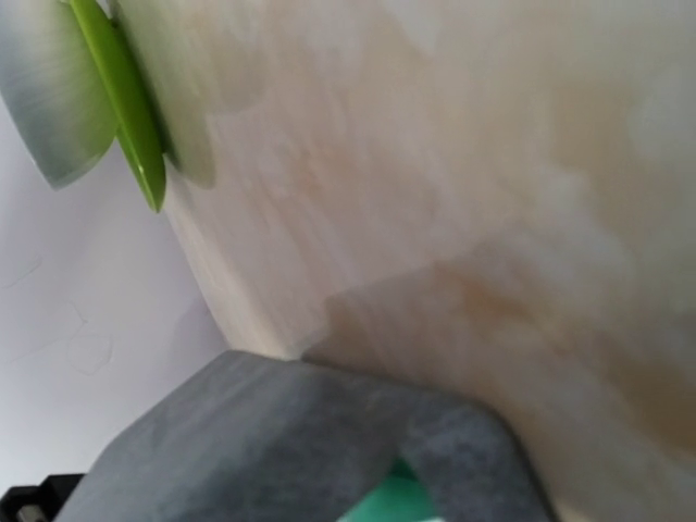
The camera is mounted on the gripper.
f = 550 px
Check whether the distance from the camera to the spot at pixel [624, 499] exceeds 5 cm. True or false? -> true
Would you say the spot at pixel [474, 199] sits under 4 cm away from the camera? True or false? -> false
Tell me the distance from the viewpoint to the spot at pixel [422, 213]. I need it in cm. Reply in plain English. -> The distance between the lens and the spot at pixel [422, 213] is 7.8 cm.
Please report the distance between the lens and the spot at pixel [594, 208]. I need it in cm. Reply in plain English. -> The image puts the spot at pixel [594, 208] at a depth of 4.8 cm.
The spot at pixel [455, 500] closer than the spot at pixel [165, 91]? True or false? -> true
